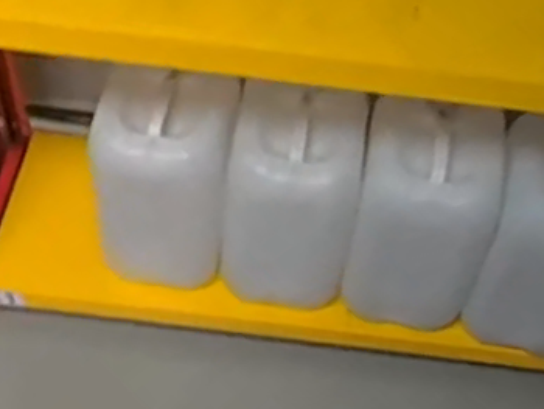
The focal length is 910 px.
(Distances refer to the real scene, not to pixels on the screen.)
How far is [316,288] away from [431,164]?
34.1cm

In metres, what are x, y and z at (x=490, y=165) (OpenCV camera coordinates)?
(0.360, -0.064, 1.499)

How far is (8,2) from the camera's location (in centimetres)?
120.1

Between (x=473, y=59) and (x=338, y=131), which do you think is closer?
(x=473, y=59)

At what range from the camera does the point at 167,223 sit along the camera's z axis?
154.6 cm

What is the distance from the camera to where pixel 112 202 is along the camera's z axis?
61.65 inches

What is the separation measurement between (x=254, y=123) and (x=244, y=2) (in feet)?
0.94

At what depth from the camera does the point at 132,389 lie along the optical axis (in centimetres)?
203.8

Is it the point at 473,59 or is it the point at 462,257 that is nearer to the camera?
the point at 473,59

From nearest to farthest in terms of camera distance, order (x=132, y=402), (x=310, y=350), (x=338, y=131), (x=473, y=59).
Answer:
(x=473, y=59) < (x=338, y=131) < (x=310, y=350) < (x=132, y=402)

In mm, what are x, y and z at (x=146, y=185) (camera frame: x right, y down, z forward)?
(-204, -30, 1486)

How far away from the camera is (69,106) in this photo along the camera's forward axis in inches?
77.74

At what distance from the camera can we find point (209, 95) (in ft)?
4.84

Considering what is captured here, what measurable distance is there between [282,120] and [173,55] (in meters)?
0.27

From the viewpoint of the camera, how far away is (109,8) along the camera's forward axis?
47.82 inches

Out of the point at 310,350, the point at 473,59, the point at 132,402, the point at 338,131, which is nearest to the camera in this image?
the point at 473,59

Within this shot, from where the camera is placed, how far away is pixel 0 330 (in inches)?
76.47

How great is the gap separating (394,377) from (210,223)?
572 millimetres

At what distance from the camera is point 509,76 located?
1.21 metres

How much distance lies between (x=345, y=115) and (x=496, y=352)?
587 mm

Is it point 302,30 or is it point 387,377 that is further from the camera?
point 387,377

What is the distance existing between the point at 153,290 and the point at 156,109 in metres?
0.46

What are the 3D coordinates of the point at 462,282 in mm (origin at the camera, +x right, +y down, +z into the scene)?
(338, 138, 1606)
